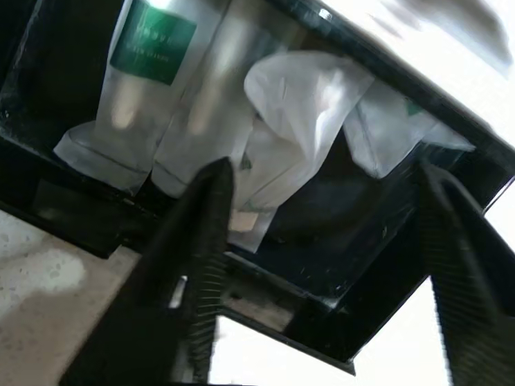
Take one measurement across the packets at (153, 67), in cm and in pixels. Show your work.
Actual span ~ 3.2 cm
Edge pixels: (110, 47), (187, 83)
Span in the image = sqrt((187 - 110)**2 + (83 - 47)**2) = 85 px
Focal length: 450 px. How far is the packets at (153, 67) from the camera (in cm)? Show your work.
Distance = focal length * actual span / span in the image = 450 * 3.2 / 85 = 16.9 cm
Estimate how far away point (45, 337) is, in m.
0.259
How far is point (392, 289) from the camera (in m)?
0.211
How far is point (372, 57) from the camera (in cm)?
14.2
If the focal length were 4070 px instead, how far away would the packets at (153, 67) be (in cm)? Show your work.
Distance = focal length * actual span / span in the image = 4070 * 3.2 / 85 = 153.2 cm
